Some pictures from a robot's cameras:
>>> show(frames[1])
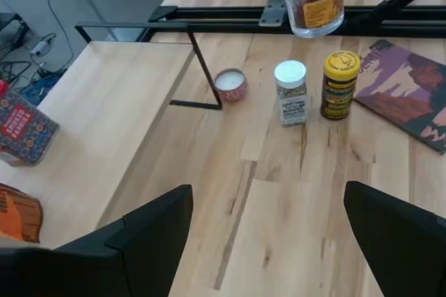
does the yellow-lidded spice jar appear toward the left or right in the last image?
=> right
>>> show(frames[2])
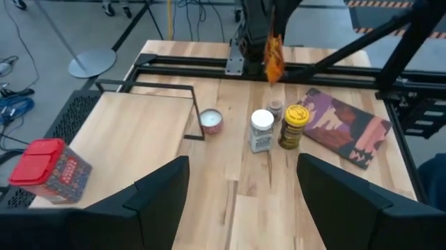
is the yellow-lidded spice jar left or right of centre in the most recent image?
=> right
